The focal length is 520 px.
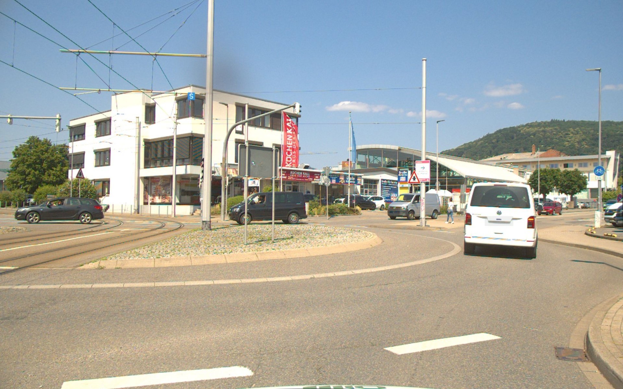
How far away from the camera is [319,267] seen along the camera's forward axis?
35.8 ft

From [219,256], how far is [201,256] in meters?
0.41

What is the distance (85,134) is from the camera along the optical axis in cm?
6619

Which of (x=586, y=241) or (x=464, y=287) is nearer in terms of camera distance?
(x=464, y=287)

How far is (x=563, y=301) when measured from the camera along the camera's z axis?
792cm

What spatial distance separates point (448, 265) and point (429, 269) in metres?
1.07

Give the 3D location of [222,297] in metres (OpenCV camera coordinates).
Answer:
(-1.42, 1.52, 7.85)

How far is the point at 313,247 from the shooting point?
1351cm

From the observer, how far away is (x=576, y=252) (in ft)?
52.6

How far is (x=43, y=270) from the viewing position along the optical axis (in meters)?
10.8

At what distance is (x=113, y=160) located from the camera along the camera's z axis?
182 feet

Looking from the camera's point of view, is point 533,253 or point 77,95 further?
point 77,95

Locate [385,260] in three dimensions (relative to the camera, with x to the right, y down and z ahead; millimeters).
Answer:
(1621, 1549, 12311)

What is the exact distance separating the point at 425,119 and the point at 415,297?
24140 millimetres

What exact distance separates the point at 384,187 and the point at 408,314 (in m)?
63.4

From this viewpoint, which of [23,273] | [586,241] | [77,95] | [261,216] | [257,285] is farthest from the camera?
[261,216]

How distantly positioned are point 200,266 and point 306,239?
5.42m

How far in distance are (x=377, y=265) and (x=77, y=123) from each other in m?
66.1

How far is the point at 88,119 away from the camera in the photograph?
6590 centimetres

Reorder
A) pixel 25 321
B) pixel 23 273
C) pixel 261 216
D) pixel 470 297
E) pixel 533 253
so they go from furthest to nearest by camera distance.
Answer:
pixel 261 216 > pixel 533 253 > pixel 23 273 > pixel 470 297 > pixel 25 321

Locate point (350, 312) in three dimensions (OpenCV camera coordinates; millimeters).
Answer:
(453, 1545, 6983)

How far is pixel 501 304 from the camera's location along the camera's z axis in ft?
25.2

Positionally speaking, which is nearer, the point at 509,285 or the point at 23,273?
the point at 509,285
